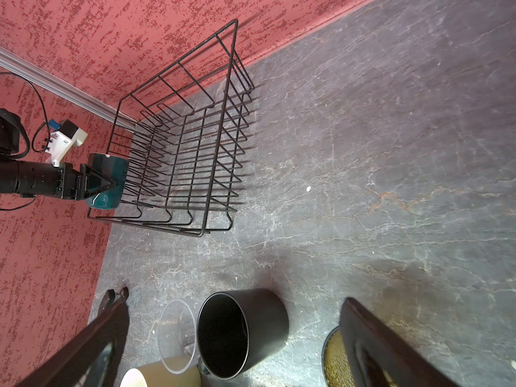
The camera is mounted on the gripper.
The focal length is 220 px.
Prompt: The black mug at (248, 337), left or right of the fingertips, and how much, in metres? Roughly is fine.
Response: 0.02 m right, more or less.

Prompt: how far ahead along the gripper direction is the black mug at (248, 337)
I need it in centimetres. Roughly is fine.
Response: About 8 cm along the axis.

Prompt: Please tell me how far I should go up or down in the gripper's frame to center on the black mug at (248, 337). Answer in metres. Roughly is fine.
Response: Go 0.14 m down.

